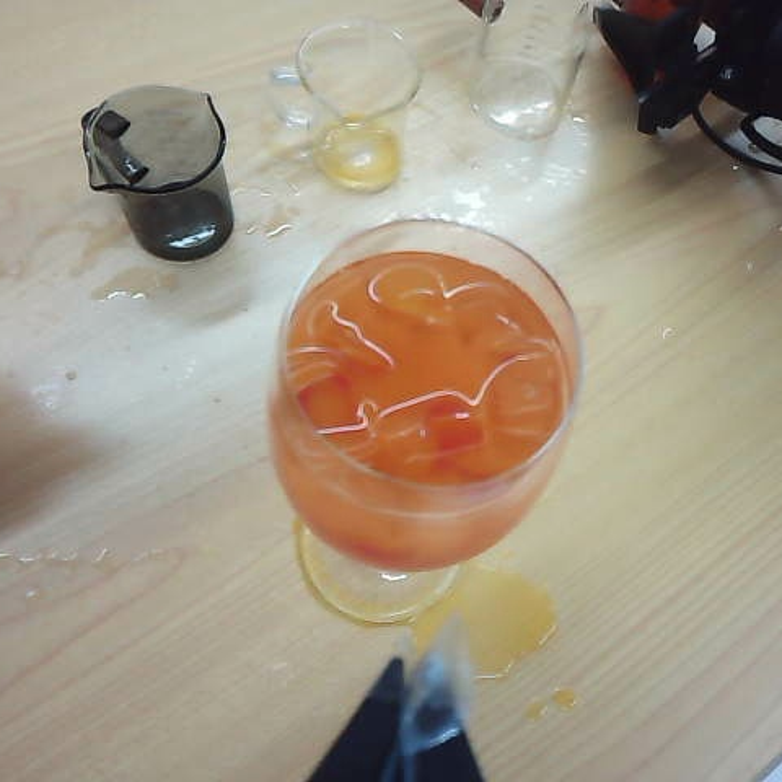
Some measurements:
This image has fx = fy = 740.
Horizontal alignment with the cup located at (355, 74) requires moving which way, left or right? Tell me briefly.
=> From what I can see, left.
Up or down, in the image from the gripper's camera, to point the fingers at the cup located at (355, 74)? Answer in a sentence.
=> I'd say up.
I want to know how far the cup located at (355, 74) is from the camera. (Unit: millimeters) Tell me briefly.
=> Somewhere near 440 mm.
